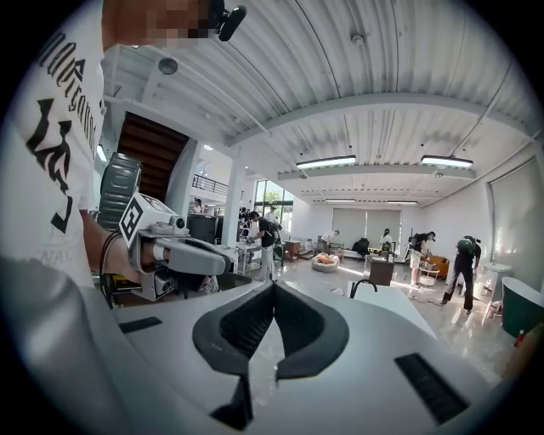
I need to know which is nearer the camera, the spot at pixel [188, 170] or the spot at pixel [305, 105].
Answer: It's the spot at pixel [305, 105].
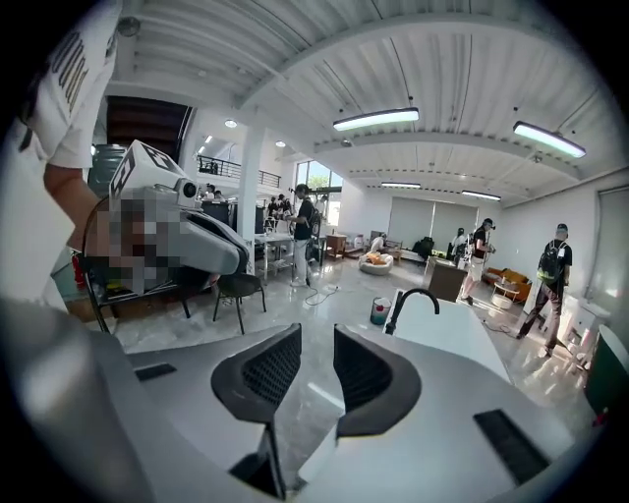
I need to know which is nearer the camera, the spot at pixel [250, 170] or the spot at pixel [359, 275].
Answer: It's the spot at pixel [250, 170].
